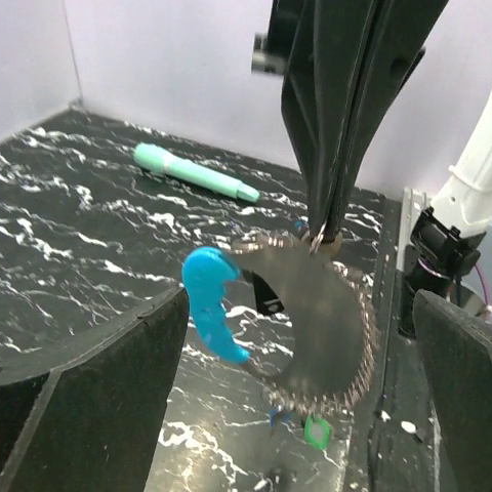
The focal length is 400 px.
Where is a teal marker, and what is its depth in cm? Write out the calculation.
Location: (152, 158)
Edge pixels: (135, 152), (258, 193)
Size in pixels = √((258 - 135)² + (193 - 152)²) = 130 px
Actual size ≈ 23.3 cm
Depth = focal length · actual size / size in pixels = 400 · 23.3 / 130 = 71.7 cm
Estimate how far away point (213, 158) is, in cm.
80.7
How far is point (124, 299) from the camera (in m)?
0.514
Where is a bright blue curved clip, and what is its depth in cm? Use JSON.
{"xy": [208, 269], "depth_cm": 21.8}
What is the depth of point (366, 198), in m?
0.800
